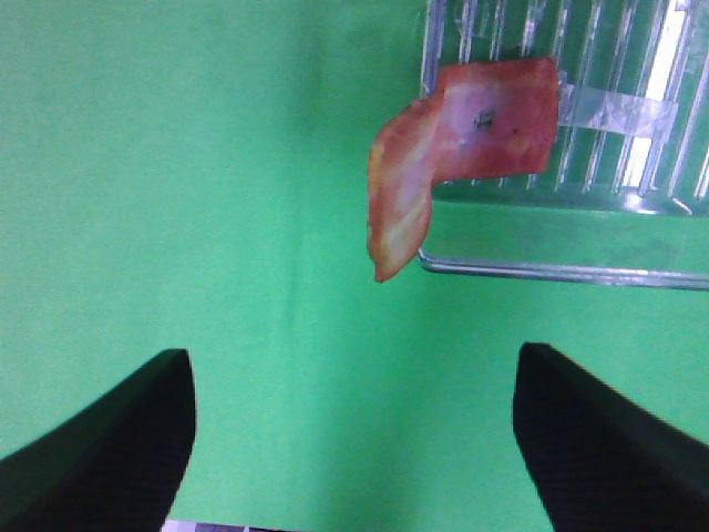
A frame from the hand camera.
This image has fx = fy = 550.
Query: Estimate the extra distance from the camera to the spot at column 225, row 111 compared with the spot at column 551, row 388.
a. 0.449 m b. 0.115 m c. 0.227 m d. 0.888 m
Result: b
Query: Estimate the extra distance from the camera to the spot at column 456, row 432 compared with the spot at column 462, row 111.
a. 0.074 m b. 0.052 m c. 0.105 m d. 0.150 m
Result: a
Query: Estimate the extra distance from the camera to the spot at column 314, row 517 compared with the spot at column 36, row 345.
a. 0.041 m b. 0.025 m c. 0.015 m
Result: a
Query: how far away is the spot at column 55, row 96 from the camera in this shot
a. 0.318 m b. 0.219 m
Result: b
Query: What's the length of the vector from the spot at column 55, row 96 to the spot at column 551, row 388?
a. 0.211 m b. 0.434 m
Result: a
